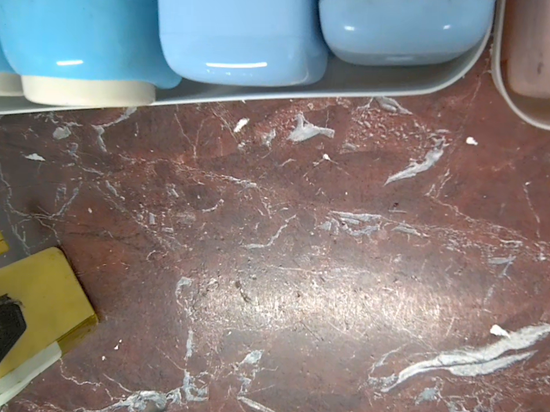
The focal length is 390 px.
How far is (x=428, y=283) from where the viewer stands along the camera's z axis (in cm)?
21.2

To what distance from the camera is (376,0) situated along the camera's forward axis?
115 millimetres

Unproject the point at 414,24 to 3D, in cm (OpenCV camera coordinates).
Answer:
(4.2, -5.1, 11.4)

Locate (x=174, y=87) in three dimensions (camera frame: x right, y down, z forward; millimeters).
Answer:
(-46, -52, 192)

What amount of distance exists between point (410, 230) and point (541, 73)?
108 mm

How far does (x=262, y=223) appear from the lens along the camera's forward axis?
0.769 feet

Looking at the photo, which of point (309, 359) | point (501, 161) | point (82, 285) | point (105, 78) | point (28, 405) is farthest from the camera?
point (28, 405)

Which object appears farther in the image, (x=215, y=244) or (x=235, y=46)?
(x=215, y=244)

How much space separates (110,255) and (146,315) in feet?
0.147

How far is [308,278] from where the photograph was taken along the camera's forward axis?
0.234 meters

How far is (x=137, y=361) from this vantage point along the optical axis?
28.7 cm

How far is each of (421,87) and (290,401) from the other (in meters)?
0.201

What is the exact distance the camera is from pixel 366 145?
20.6 centimetres

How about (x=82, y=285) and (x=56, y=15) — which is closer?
(x=56, y=15)

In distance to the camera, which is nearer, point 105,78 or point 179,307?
point 105,78

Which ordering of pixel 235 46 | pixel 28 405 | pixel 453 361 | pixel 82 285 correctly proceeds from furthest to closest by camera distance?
pixel 28 405 > pixel 82 285 > pixel 453 361 > pixel 235 46

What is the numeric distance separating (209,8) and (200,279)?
6.44 inches

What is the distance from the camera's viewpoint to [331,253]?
225 mm

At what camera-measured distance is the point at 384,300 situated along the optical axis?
0.730 ft

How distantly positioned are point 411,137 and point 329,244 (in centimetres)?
7.2

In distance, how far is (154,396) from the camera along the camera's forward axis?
290 millimetres

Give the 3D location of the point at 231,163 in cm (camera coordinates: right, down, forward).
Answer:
(-2.4, -2.3, 23.1)

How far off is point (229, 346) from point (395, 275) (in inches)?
4.67
